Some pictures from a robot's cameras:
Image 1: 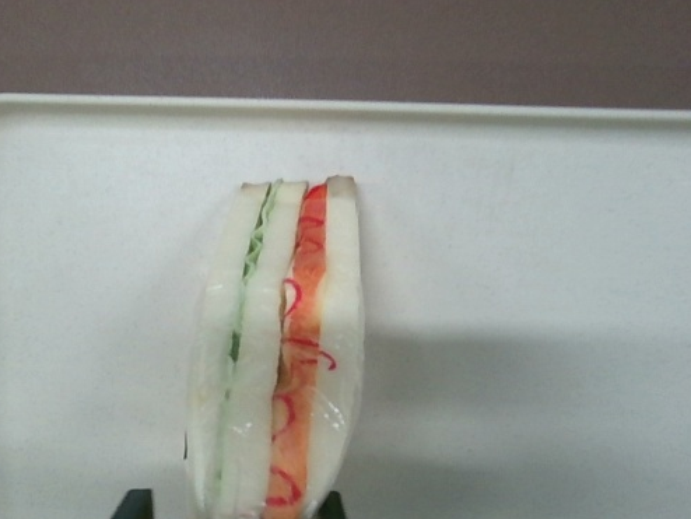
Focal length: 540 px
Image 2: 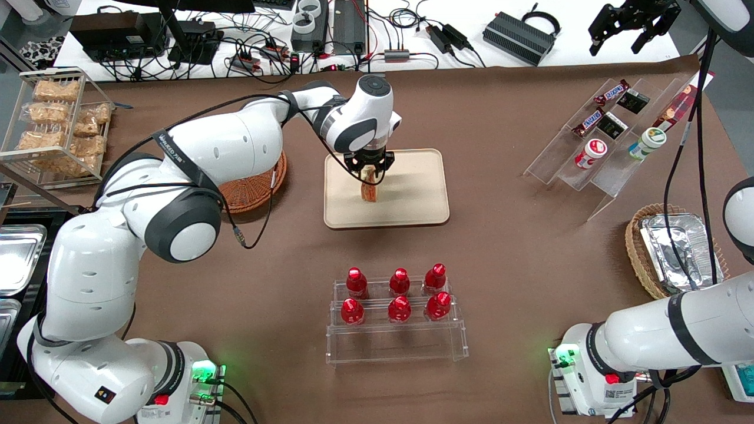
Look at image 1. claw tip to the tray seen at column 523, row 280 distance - 15 cm.
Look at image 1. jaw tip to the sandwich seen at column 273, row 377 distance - 5 cm.
